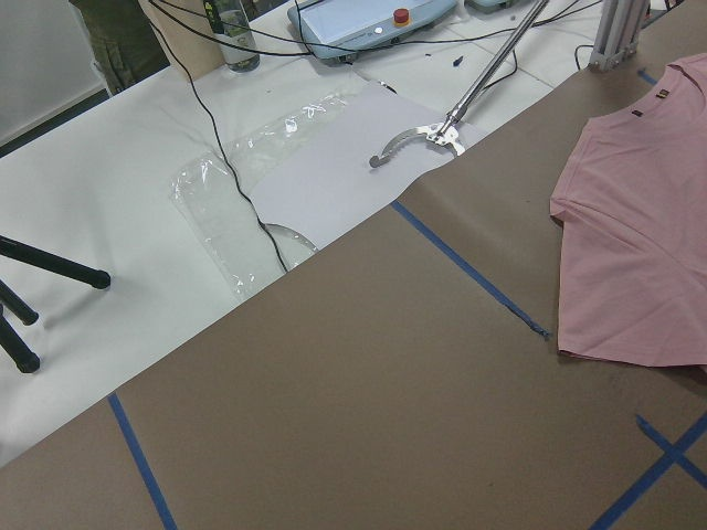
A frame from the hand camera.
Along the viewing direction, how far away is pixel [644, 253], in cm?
56.7 centimetres
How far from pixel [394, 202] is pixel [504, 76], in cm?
42.9 centimetres
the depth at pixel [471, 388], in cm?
51.6 centimetres
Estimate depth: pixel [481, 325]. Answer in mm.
550 millimetres
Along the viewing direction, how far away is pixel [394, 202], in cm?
65.8 centimetres
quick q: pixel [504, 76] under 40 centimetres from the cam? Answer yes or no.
no
